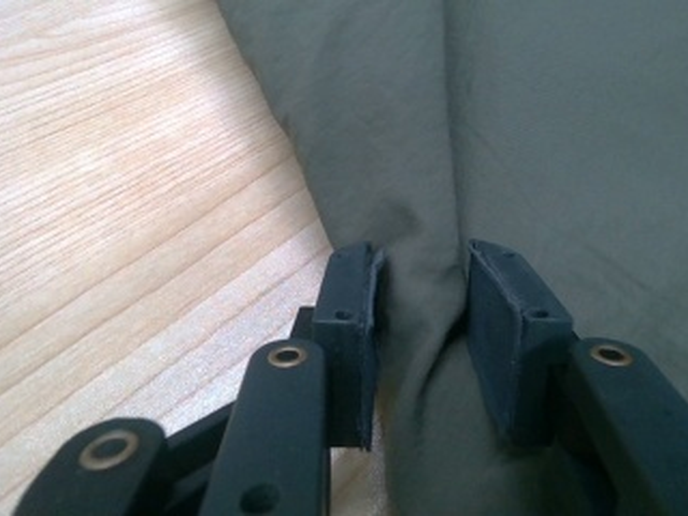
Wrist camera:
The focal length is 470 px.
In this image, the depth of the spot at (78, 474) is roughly 0.05 meters.
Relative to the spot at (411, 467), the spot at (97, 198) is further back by 0.06 meters.
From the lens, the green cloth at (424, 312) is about 0.09 meters away.
